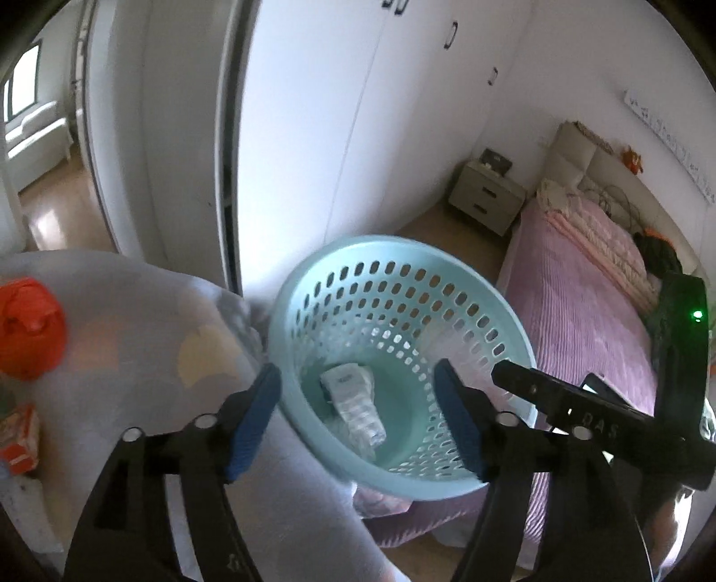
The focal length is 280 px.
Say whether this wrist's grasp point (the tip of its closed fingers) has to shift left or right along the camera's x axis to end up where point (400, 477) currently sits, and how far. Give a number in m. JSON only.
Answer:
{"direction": "right", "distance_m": 0.025}

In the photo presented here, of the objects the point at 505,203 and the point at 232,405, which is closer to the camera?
the point at 232,405

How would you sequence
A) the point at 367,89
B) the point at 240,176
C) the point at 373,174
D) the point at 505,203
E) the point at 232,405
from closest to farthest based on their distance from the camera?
the point at 232,405, the point at 240,176, the point at 367,89, the point at 373,174, the point at 505,203

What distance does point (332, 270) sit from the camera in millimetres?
252

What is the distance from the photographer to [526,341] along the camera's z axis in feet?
0.853

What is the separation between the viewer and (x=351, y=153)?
0.664m

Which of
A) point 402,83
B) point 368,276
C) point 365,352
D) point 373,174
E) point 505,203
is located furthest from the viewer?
point 505,203

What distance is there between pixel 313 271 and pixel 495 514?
0.692ft

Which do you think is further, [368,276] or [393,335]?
[393,335]

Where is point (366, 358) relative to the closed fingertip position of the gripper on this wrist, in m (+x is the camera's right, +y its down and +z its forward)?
(0.011, 0.045, 0.220)

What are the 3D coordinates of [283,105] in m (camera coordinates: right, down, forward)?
(-0.127, -0.327, 0.375)

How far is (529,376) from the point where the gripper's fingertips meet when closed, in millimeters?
113

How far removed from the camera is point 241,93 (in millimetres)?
297

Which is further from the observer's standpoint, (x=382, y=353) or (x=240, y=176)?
(x=240, y=176)

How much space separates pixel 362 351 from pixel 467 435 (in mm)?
278

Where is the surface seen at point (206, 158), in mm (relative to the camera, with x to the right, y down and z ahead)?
(-280, -255, 404)

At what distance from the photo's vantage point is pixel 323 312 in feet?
0.923

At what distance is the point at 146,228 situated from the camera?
0.781 m

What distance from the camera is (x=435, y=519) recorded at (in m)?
0.330

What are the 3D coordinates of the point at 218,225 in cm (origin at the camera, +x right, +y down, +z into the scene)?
(-28.1, -14.3, 49.1)

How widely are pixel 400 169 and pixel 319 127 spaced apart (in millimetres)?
593

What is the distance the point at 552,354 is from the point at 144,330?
0.690 metres

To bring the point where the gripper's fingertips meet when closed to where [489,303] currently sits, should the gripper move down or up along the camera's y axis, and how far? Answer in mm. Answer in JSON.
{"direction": "up", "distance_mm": 27}

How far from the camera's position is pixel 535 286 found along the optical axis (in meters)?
0.690

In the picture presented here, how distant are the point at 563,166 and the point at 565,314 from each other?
1.352 m

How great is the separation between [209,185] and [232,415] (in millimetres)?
510

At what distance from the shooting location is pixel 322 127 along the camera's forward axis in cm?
50.2
